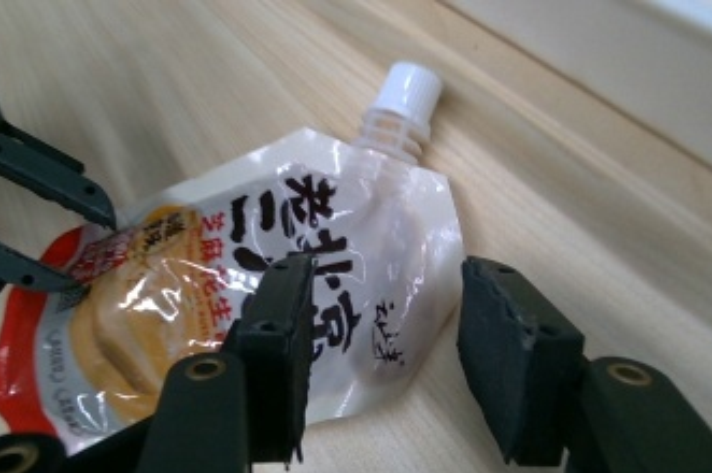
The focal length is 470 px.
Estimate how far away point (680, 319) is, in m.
0.107
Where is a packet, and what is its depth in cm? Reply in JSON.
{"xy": [317, 196], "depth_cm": 14.3}
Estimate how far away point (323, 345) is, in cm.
12.7
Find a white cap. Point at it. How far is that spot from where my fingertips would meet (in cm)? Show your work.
Where the fingertips would meet: pixel (378, 285), depth: about 11.2 cm
White cap: pixel (409, 91), depth: about 13.5 cm
Ahead = object depth - fingertip depth = 13.5 - 11.2 = 2.3 cm
Right of the fingertips: about 1.1 cm
Down from the fingertips: about -5.5 cm
Straight-line distance = sqrt(ahead^2 + right^2 + down^2) = sqrt(2.3^2 + 1.1^2 + (-5.5)^2) = 6.1 cm
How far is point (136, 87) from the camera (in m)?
0.216
